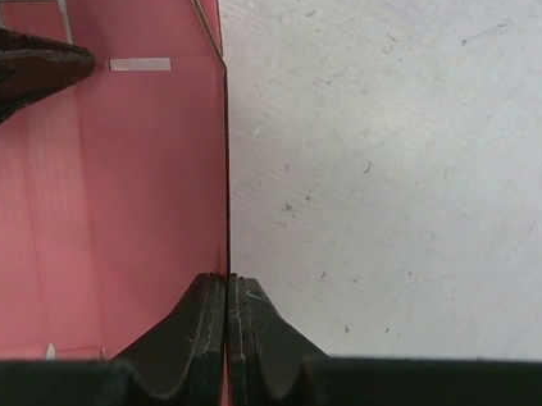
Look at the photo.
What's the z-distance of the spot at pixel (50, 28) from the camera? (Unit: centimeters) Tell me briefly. About 17 centimetres.
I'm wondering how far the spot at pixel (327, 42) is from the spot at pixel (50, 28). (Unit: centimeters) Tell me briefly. 11 centimetres or so.
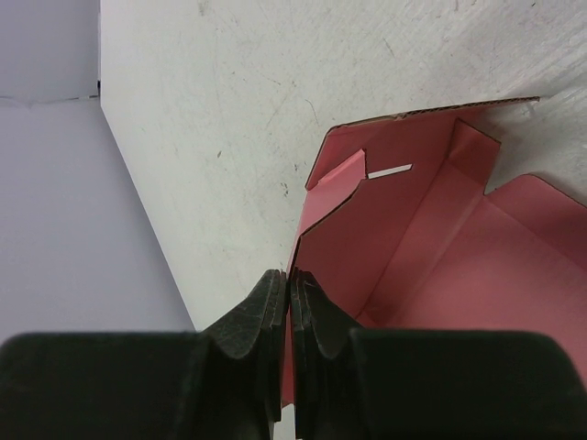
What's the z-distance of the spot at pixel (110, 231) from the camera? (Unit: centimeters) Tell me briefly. About 70 centimetres.
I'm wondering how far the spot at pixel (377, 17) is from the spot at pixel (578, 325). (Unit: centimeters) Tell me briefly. 16 centimetres or so.
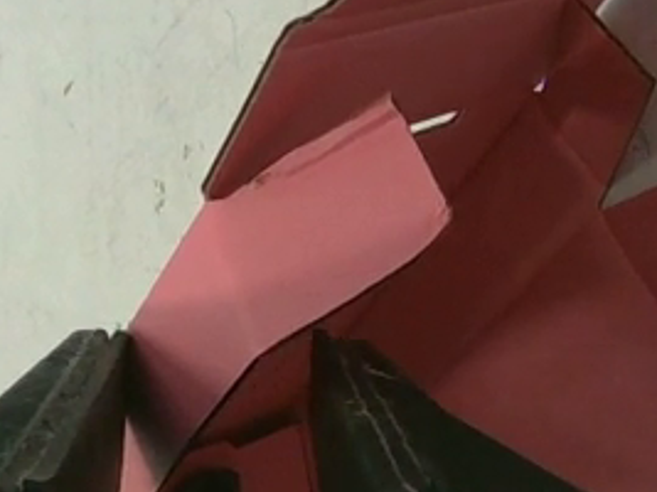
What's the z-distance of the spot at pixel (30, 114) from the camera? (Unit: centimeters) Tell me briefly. About 46 centimetres.
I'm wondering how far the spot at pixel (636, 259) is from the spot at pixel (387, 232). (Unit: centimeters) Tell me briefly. 6 centimetres or so.
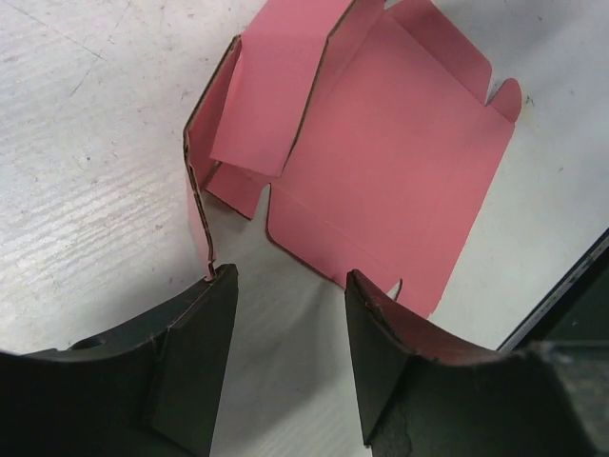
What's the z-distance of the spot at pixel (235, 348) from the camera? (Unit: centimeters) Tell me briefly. About 15 centimetres.
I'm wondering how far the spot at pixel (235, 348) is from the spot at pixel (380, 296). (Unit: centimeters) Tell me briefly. 7 centimetres or so.
